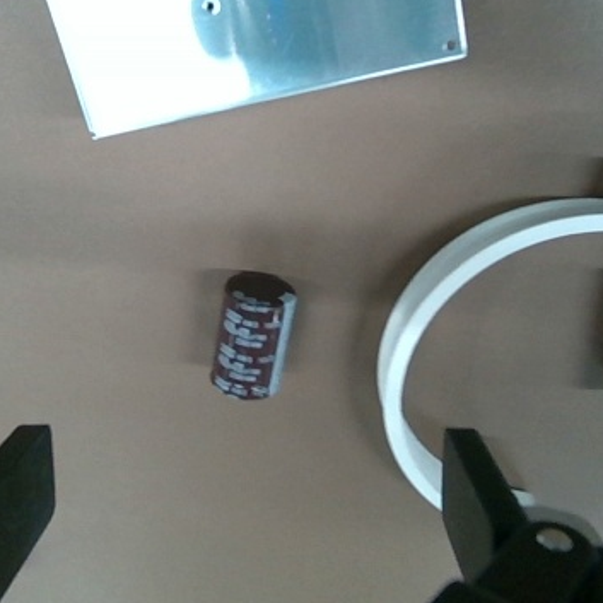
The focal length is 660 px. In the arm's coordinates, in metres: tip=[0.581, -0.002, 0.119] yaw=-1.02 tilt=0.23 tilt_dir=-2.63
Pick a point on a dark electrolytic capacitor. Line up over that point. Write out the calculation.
Dark electrolytic capacitor: at (258, 301)
Where the gripper would land: (267, 262)
Gap right in the image ≈ -0.002 m
Gap up in the image ≈ -0.006 m
Image right, in the arm's axes = (cos(yaw), sin(yaw)) = (cos(-1.02), sin(-1.02)) = (0.523, -0.852)
Image up, in the arm's axes = (-sin(yaw), cos(yaw)) = (0.852, 0.523)
Move = gap right × image right + gap up × image up = -0.002 × (0.523, -0.852) + (-0.006) × (0.852, 0.523) = (-0.006, -0.001) m
Goal = tip + move = (0.581, -0.002) + (-0.006, -0.001) = (0.575, -0.003) m
Length of the move = √((-0.006)² + (-0.001)²) = 0.006 m
Lined up to begin with (within 0.02 m)? 0.006 < 0.02, so yes
